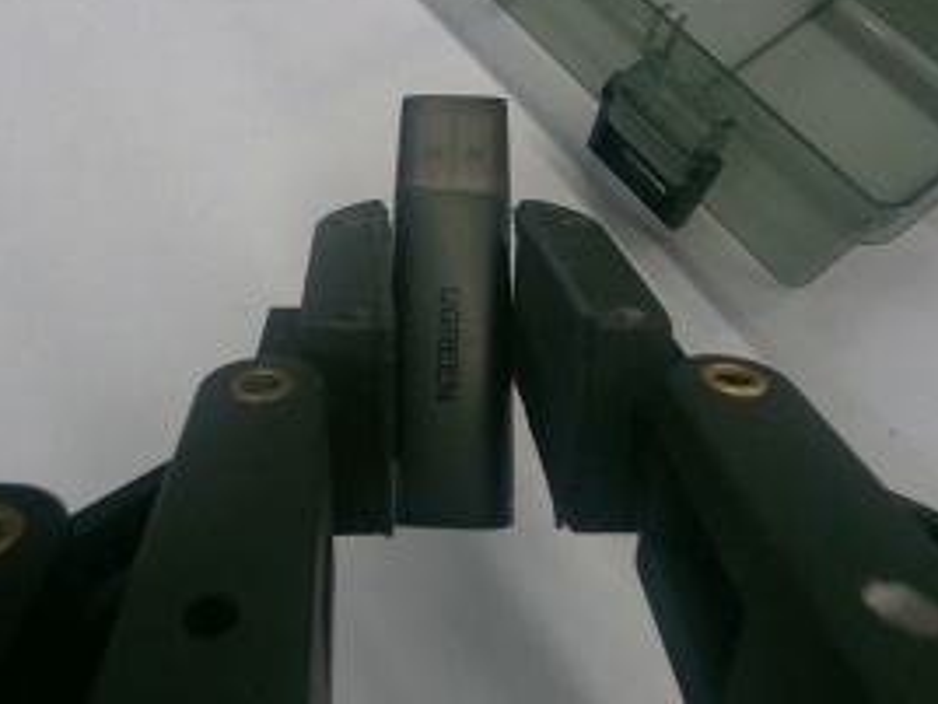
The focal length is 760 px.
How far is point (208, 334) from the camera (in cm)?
16.5
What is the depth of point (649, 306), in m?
0.078
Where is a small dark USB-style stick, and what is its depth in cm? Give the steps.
Pixel: (453, 218)
Edge pixels: (450, 99), (456, 526)
Apparent size = √((456 − 450)² + (526 − 99)²) = 427 px
True size ≈ 5.9 cm
Depth = focal length × true size / apparent size = 760 × 5.9 / 427 = 10.5 cm
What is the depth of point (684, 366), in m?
0.076
